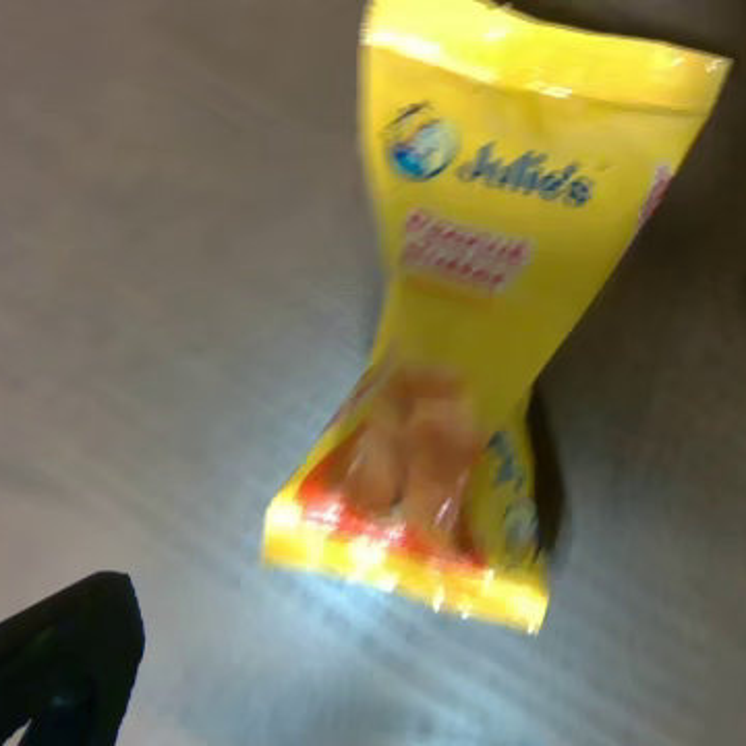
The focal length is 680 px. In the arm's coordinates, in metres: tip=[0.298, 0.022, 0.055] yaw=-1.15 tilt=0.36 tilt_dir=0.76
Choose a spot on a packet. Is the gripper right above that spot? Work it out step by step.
Packet: pixel (533, 117)
Where the gripper would land: (462, 529)
Offset right in the picture ~ 0.011 m
Offset up in the picture ~ 0.076 m
Picture right, in the arm's axes = (cos(yaw), sin(yaw)) = (cos(-1.15), sin(-1.15)) = (0.408, -0.913)
Picture up, in the arm's axes = (-sin(yaw), cos(yaw)) = (0.913, 0.408)
Move = offset right * picture right + offset up * picture up = 0.011 * (0.408, -0.913) + 0.076 * (0.913, 0.408) = (0.074, 0.021) m
New position = tip + move = (0.298, 0.022) + (0.074, 0.021) = (0.372, 0.043) m
Distance to move = sqrt(0.074**2 + 0.021**2) = 0.077 m
Lined up (within 0.02 m)? 0.077 >= 0.02, so no
